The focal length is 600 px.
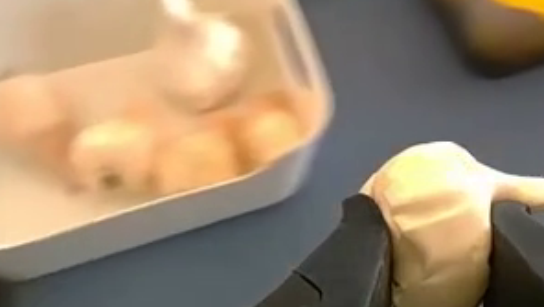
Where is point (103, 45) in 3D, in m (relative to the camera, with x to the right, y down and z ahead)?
(-0.098, -0.065, 0.368)

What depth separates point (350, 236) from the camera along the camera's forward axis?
87 millimetres

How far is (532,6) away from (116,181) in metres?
0.258

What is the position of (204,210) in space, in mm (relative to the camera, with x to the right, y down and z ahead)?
(-34, 30, 326)

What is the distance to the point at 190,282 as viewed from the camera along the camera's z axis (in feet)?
1.129

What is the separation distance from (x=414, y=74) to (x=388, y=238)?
310mm

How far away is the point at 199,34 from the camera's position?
1.111 ft

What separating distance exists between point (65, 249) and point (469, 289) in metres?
0.260

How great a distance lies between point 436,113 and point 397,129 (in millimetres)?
28

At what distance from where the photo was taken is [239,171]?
1.078 feet

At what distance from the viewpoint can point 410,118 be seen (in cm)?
37.1

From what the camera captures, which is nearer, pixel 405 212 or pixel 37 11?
pixel 405 212

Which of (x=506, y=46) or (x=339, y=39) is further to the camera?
(x=339, y=39)

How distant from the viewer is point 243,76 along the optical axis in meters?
0.354

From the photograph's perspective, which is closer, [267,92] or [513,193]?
[513,193]

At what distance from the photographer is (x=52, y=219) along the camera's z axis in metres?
0.337

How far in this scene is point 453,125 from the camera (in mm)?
366

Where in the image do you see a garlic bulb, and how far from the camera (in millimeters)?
[436,232], 92 millimeters
